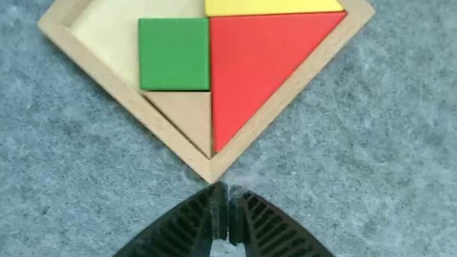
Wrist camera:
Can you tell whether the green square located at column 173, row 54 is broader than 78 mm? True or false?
False.
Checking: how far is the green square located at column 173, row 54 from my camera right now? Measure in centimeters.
17.7 cm.
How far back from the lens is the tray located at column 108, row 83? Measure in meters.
0.181 m.
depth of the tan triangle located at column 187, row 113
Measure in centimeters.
18.3 cm.
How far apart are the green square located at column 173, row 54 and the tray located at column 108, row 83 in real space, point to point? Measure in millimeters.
37 mm.
